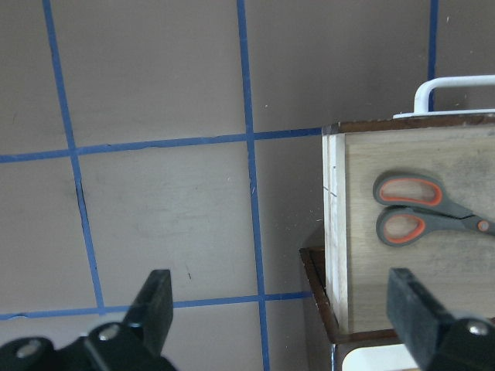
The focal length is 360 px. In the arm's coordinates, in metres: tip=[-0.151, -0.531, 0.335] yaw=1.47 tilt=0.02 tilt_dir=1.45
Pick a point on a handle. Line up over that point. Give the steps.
Handle: pixel (483, 80)
Where the gripper would land: (261, 162)
Offset right in the picture: about 0.212 m
Offset up in the picture: about 0.093 m
Picture right, in the arm's axes = (cos(yaw), sin(yaw)) = (cos(1.47), sin(1.47)) = (0.101, 0.995)
Picture up, in the arm's axes = (-sin(yaw), cos(yaw)) = (-0.995, 0.101)
Move = offset right * picture right + offset up * picture up = 0.212 * (0.101, 0.995) + 0.093 * (-0.995, 0.101) = (-0.071, 0.220) m
New position = tip + move = (-0.151, -0.531) + (-0.071, 0.220) = (-0.222, -0.311) m
Length of the move = sqrt((-0.071)^2 + 0.220^2) = 0.231 m
Lined up before moving (within 0.02 m)? 0.231 >= 0.02, so no
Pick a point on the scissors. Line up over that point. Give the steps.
Scissors: pixel (420, 209)
Where the gripper would land: (261, 162)
Offset right in the picture: about 0.162 m
Offset up in the picture: about -0.036 m
Picture right, in the arm's axes = (cos(yaw), sin(yaw)) = (cos(1.47), sin(1.47)) = (0.101, 0.995)
Picture up, in the arm's axes = (-sin(yaw), cos(yaw)) = (-0.995, 0.101)
Move = offset right * picture right + offset up * picture up = 0.162 * (0.101, 0.995) + (-0.036) * (-0.995, 0.101) = (0.052, 0.158) m
New position = tip + move = (-0.151, -0.531) + (0.052, 0.158) = (-0.099, -0.373) m
Length of the move = sqrt(0.052^2 + 0.158^2) = 0.166 m
Lined up before moving (within 0.02 m)? 0.166 >= 0.02, so no
